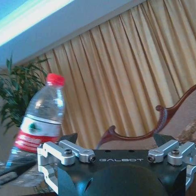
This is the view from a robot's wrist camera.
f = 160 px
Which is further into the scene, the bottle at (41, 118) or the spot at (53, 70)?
spot at (53, 70)
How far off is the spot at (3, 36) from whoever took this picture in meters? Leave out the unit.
2.07
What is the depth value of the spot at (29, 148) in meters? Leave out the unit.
0.28
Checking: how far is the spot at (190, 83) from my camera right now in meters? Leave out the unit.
1.99
